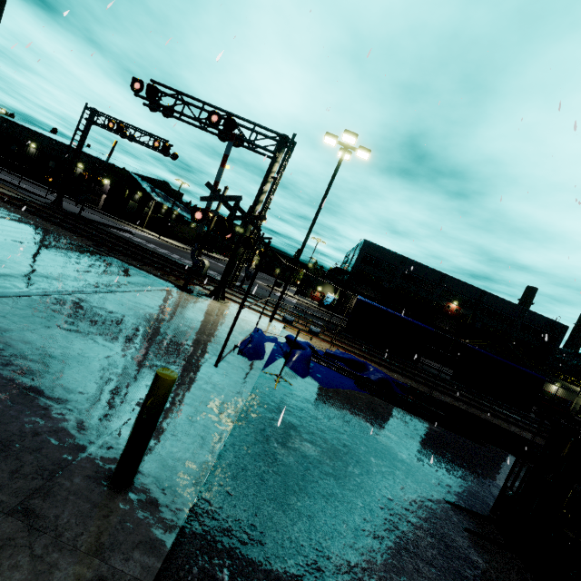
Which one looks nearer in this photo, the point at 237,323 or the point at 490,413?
the point at 237,323

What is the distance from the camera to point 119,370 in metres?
4.80

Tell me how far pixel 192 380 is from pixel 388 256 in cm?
5450

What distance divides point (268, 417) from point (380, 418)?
14.1ft

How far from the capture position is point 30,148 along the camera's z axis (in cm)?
4947

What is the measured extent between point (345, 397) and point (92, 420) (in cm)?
701

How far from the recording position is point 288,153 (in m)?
14.2

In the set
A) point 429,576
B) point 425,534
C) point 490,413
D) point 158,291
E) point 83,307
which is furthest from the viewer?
point 490,413

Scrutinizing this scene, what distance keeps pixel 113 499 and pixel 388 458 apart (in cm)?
537

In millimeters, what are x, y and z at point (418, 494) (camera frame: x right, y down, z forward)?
(2334, 3730, 5316)

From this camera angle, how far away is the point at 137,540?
2451mm

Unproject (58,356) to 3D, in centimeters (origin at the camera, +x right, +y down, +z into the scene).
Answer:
(-358, 102, 448)

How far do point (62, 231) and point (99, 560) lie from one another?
61.2 ft

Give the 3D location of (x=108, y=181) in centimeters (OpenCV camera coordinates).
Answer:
(-3119, -1875, 4978)

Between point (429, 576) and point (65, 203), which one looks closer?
point (429, 576)

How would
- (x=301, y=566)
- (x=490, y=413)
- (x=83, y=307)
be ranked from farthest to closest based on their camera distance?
(x=490, y=413) → (x=83, y=307) → (x=301, y=566)

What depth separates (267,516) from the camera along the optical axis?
135 inches

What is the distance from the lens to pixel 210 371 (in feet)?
20.5

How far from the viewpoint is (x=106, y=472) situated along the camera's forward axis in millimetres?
2936

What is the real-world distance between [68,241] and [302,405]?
47.6 feet

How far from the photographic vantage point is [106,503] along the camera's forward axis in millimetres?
2641

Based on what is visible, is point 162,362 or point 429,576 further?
point 162,362

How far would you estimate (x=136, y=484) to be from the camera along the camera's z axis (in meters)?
2.95
